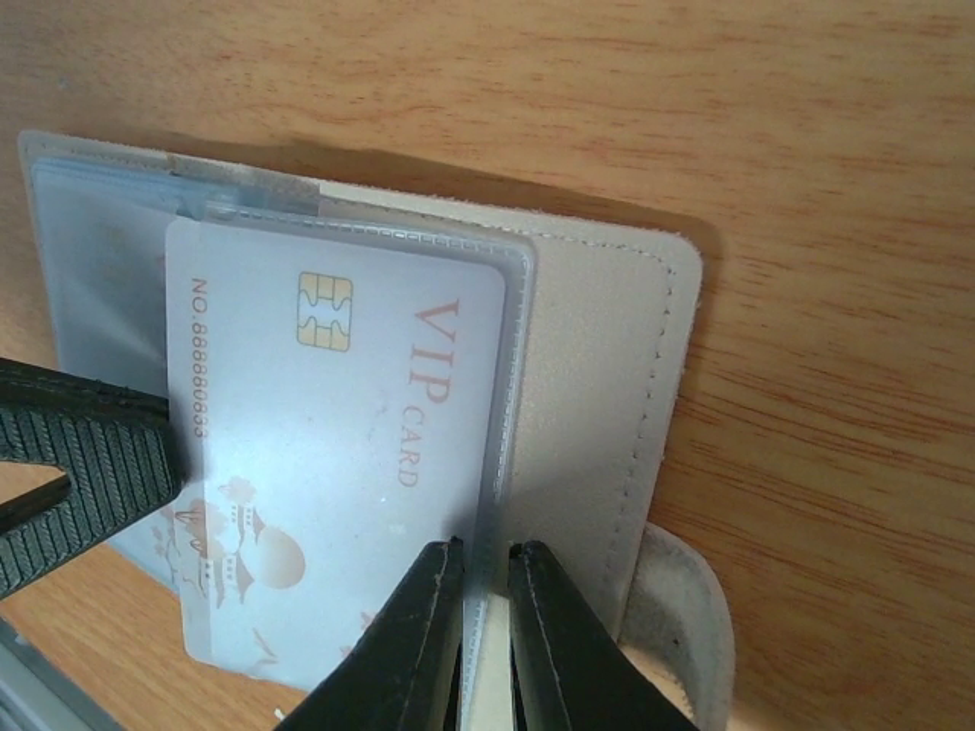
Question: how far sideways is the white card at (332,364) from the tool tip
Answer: 2.4 cm left

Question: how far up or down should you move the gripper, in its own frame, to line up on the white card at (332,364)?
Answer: 3.1 cm up

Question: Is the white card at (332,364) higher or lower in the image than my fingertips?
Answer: higher

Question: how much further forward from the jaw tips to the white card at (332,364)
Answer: around 1.3 cm

